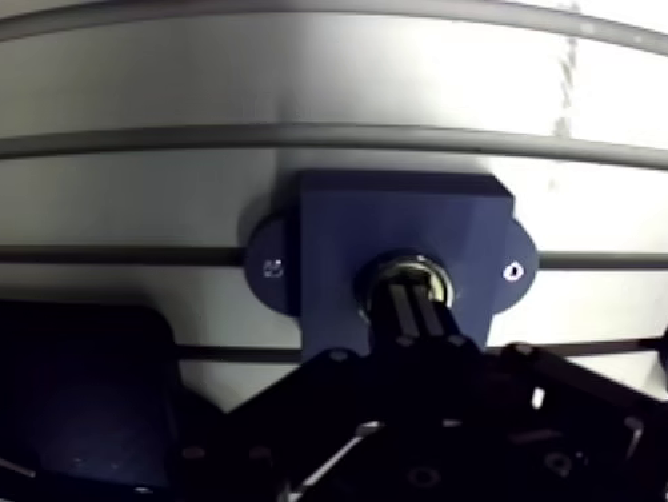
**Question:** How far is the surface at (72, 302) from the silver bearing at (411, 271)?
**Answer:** approx. 6 inches

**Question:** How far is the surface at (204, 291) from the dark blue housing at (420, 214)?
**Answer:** approx. 4 inches

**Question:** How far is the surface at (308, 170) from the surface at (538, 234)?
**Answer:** approx. 4 inches

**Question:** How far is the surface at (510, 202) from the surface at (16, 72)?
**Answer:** approx. 8 inches

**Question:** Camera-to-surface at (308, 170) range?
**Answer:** approx. 7 inches

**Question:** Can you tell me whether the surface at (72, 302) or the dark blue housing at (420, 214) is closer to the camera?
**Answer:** the dark blue housing at (420, 214)

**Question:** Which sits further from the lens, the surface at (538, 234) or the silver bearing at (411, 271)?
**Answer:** the surface at (538, 234)

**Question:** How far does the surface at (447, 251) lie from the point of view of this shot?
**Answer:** approx. 7 inches

